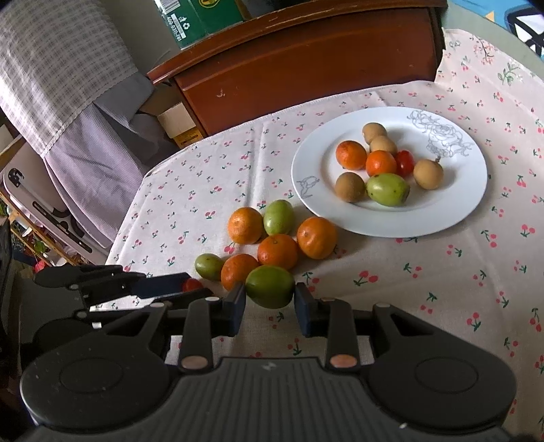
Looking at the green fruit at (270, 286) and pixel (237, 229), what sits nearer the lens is the green fruit at (270, 286).
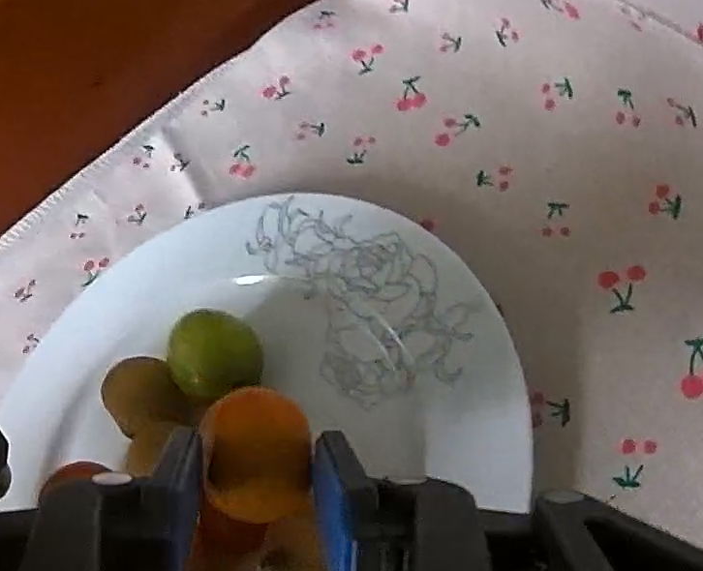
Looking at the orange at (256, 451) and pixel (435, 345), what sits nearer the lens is the orange at (256, 451).
